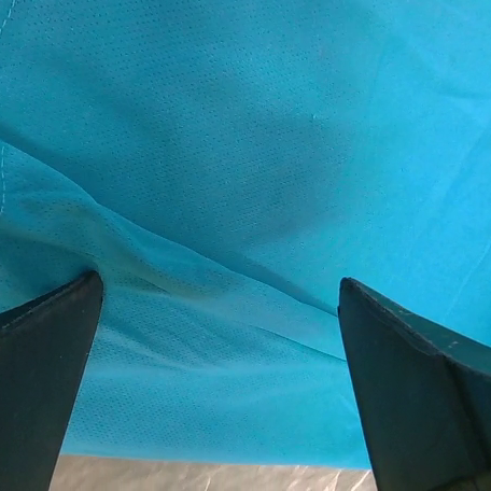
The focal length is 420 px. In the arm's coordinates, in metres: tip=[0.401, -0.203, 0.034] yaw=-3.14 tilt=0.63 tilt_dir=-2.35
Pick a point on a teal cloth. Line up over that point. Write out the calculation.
Teal cloth: at (228, 143)
Spot straight below the gripper: (200, 266)
Offset right in the picture ≈ 0.013 m
Offset up in the picture ≈ 0.046 m
Picture right, in the arm's axes = (cos(yaw), sin(yaw)) = (cos(-3.14), sin(-3.14)) = (-1.000, -0.002)
Picture up, in the arm's axes = (-sin(yaw), cos(yaw)) = (0.002, -1.000)
Move = offset right · picture right + offset up · picture up = 0.013 · (-1.000, -0.002) + 0.046 · (0.002, -1.000) = (-0.013, -0.046) m
Target = tip + move = (0.401, -0.203) + (-0.013, -0.046) = (0.388, -0.249) m
Length of the move = √((-0.013)² + (-0.046)²) = 0.048 m
Lined up before the move (within 0.02 m)? 0.048 ≥ 0.02, so no
